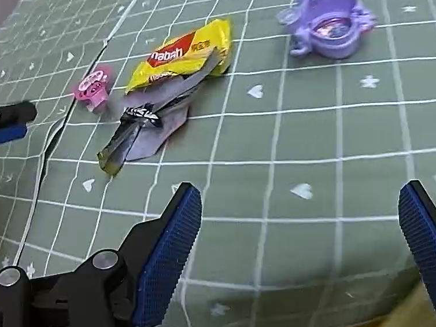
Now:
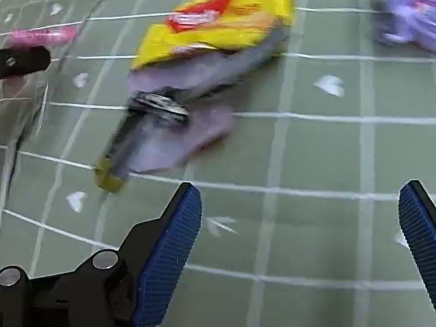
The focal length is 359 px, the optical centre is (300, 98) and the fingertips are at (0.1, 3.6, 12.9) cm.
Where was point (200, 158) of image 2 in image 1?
[169, 147]
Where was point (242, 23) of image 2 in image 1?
[197, 55]
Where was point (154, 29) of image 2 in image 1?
[140, 65]
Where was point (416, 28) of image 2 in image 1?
[313, 43]
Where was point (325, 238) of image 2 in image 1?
[244, 191]
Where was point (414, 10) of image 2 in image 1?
[316, 30]
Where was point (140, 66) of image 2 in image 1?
[130, 91]
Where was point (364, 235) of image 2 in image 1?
[270, 187]
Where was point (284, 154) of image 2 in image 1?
[219, 139]
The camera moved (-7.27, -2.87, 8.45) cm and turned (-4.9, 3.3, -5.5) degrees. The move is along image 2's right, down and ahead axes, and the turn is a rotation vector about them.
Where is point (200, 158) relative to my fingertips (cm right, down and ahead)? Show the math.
Same point in image 1: (169, 147)
Lens distortion: too large to triangulate
Depth by eye: about 20.1 cm
Right of the camera: about -5.8 cm
Down from the camera: about 3.5 cm
Offset = (right, down, depth) - fingertips = (-5.8, 3.5, 20.1) - (0.1, 3.6, 12.9) = (-5.9, -0.1, 7.2) cm
If I closed now, would that point be between the fingertips? no
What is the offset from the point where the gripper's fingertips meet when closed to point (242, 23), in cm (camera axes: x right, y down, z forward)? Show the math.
Same point in image 1: (197, 55)
Lens distortion: small
Corrected for the turn = (197, 55) rotated by (4.9, -3.3, 5.5) degrees = (179, 11)
Disparity in x = 179 - 242 = -63 px
Pixels from centre = 179 - 300 = -121 px
Depth = (focal length * move right - pixels from centre * move ahead) / disparity = (359 * (-7.27) - (-121) * 8.45) / (-63) = (-2609.93 - (-1022.45)) / (-63) = -1587.48 / (-63) = 25.2 cm
Right of the camera: about -4.2 cm
Down from the camera: about -5.4 cm
Offset = (right, down, depth) - fingertips = (-4.2, -5.4, 25.2) - (0.1, 3.6, 12.9) = (-4.3, -9.0, 12.3) cm
If I closed now, would that point be between the fingertips? no
